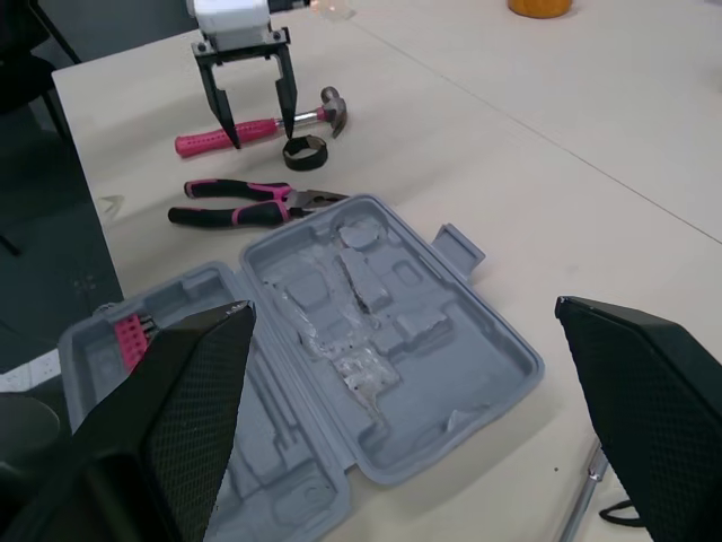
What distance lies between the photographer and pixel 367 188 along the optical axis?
0.390 m

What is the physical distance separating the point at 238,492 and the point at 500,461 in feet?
0.455

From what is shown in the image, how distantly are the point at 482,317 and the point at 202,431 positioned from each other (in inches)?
9.08

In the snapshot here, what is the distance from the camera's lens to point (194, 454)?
2.71 inches

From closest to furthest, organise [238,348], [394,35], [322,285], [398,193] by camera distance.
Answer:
[238,348], [322,285], [398,193], [394,35]

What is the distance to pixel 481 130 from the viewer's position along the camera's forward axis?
435mm

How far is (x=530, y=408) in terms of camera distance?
0.825 feet

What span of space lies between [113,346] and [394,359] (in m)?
0.188

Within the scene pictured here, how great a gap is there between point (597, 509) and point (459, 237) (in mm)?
170

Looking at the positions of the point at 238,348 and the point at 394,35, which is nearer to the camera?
the point at 238,348

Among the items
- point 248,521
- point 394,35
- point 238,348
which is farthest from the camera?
point 394,35

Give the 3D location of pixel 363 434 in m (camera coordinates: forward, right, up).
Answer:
(0.241, -0.001, -0.089)

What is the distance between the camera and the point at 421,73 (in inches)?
20.42

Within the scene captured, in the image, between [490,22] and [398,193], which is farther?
[490,22]

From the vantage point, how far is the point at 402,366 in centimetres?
26.9

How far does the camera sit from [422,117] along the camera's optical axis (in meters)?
0.456

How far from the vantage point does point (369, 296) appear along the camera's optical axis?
0.299 metres

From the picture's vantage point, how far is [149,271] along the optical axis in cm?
34.8

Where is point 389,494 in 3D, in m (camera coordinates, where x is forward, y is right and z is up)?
(0.229, 0.013, -0.116)

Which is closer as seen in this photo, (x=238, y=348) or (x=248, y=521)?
(x=238, y=348)

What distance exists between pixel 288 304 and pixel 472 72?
0.370 m

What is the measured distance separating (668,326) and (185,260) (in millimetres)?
342

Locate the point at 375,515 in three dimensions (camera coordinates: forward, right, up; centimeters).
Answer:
(22.4, 0.5, -12.4)
